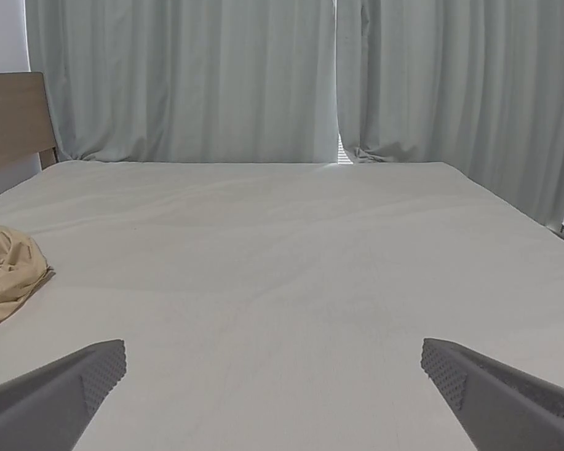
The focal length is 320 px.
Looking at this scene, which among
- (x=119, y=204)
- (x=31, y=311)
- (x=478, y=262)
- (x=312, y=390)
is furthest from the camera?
(x=119, y=204)

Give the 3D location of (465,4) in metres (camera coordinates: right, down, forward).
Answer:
(0.829, -0.949, 1.094)

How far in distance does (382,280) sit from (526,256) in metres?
0.393

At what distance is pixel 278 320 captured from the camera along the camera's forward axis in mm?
512

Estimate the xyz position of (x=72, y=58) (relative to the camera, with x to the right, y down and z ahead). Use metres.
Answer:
(-1.006, -0.774, 1.216)

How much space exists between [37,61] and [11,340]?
1.468 m

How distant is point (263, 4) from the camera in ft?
3.771

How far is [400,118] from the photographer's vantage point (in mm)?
1341

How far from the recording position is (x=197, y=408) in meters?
0.366

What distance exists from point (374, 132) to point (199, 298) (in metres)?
1.146

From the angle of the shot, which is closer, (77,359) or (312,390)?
(77,359)

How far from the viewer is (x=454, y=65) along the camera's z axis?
1.238 metres

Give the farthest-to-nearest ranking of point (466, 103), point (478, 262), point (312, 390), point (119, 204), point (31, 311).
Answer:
point (466, 103), point (119, 204), point (478, 262), point (31, 311), point (312, 390)

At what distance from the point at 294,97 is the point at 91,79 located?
3.261 ft

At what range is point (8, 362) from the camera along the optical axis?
0.380 meters

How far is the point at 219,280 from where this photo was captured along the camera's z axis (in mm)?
611

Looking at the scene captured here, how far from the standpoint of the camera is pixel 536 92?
1.226 metres

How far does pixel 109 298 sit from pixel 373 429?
0.480m

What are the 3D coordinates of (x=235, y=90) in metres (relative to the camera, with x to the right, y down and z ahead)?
(-0.207, -0.593, 1.326)

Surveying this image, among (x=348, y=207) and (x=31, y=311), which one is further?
(x=348, y=207)

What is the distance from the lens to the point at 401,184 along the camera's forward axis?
1.151 meters

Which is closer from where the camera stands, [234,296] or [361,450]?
[361,450]

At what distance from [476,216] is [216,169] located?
1004 mm
